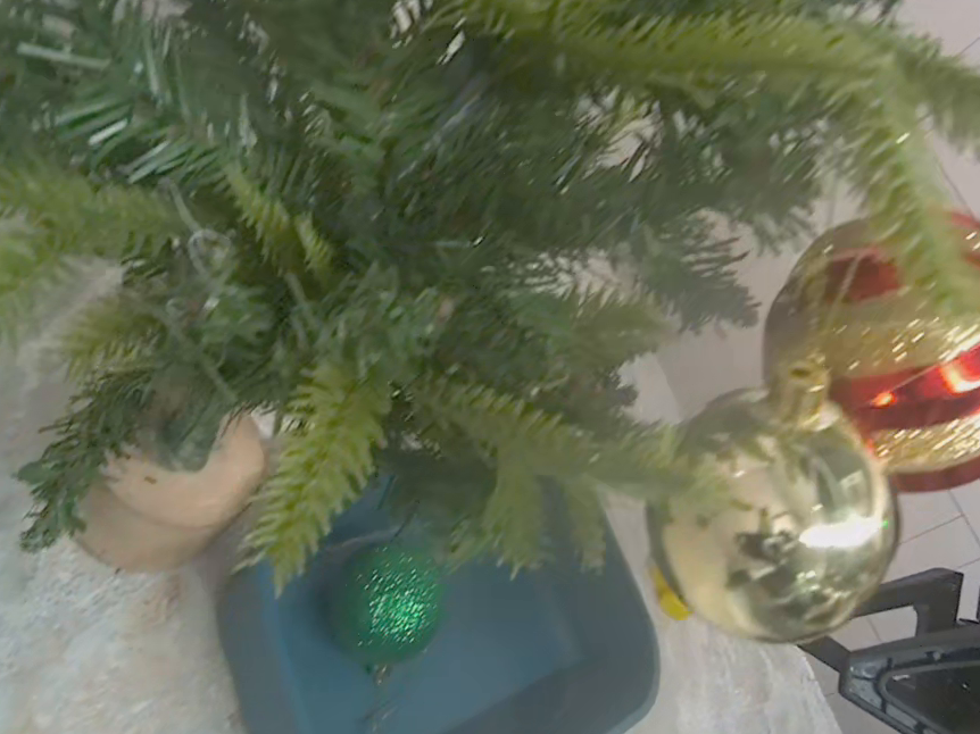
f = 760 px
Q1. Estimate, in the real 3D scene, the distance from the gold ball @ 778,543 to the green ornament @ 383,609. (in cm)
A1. It comes to 25.0 centimetres.

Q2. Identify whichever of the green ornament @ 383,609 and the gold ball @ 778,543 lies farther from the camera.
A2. It's the green ornament.

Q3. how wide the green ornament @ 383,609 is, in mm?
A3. Maybe 53 millimetres.

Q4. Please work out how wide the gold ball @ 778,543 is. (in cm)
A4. About 5.1 centimetres across.

